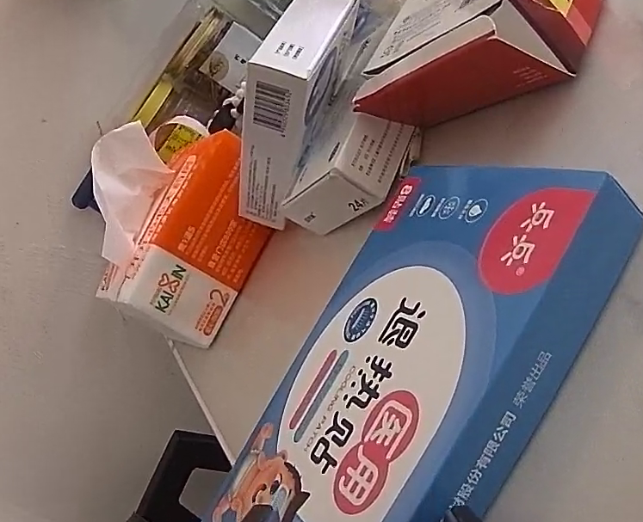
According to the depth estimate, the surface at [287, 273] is 0.36 m from the camera.
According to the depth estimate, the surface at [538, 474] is 0.15 m from the camera.
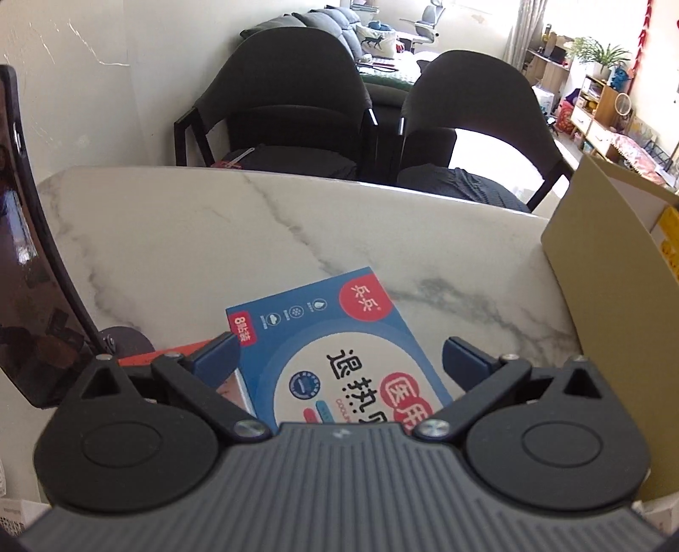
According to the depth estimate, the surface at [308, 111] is 0.90 m from the camera.
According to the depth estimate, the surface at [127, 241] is 0.25 m from the camera.
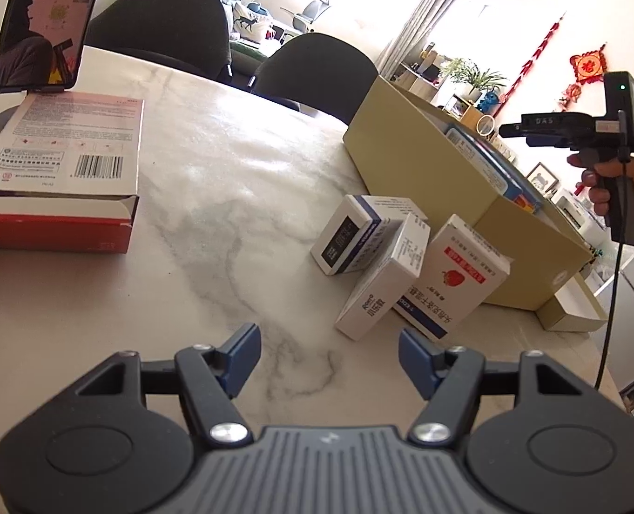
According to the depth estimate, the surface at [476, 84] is 2.93 m from the camera.
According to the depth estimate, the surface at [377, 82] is 0.42 m from the camera.
